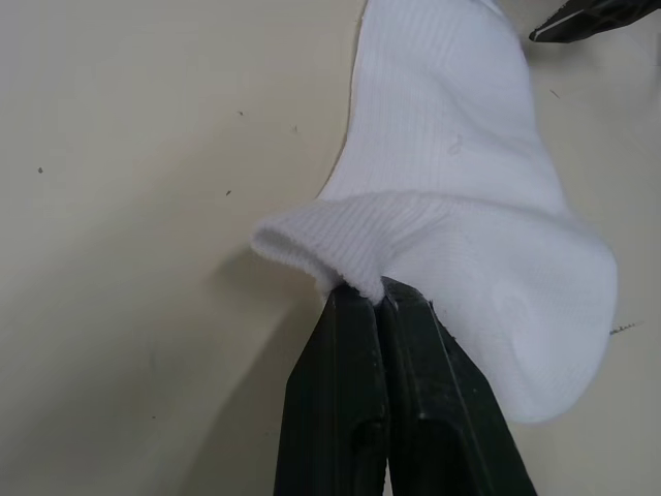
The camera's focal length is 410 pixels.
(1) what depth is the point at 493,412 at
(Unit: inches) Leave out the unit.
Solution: 2.3
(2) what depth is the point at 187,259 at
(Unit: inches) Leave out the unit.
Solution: 4.4
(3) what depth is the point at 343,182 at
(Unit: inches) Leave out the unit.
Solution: 4.4
